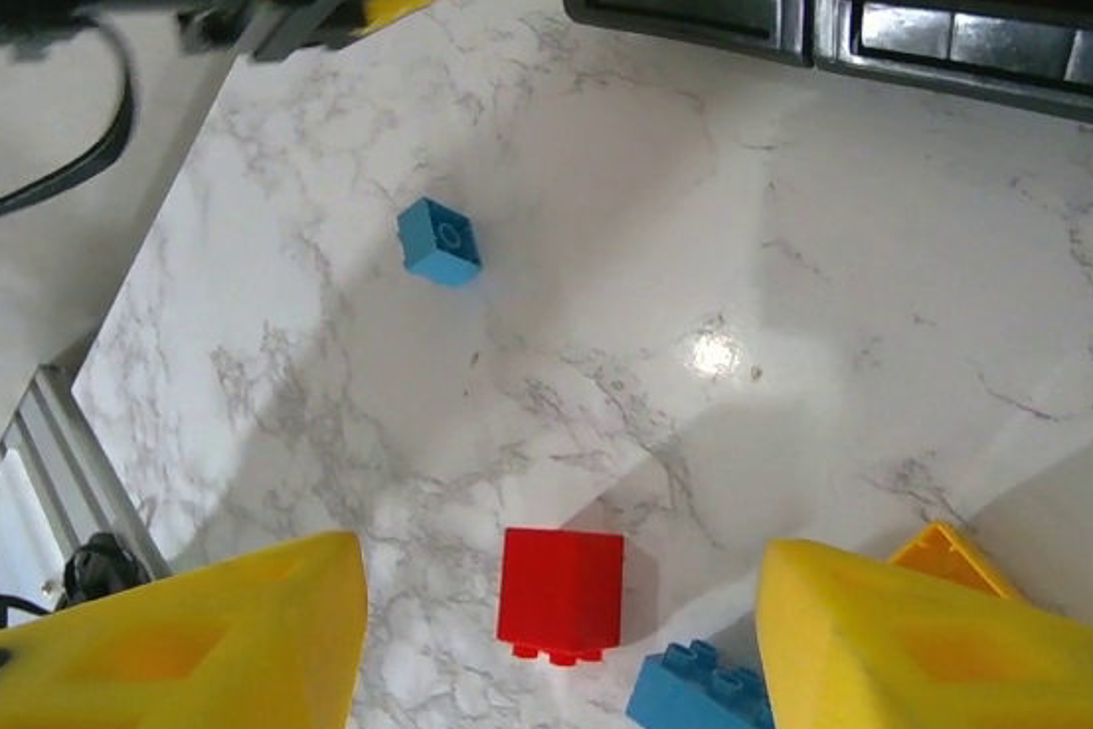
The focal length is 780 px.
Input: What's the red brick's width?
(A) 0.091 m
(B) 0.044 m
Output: (B) 0.044 m
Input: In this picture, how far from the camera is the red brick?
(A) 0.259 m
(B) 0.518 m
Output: (A) 0.259 m
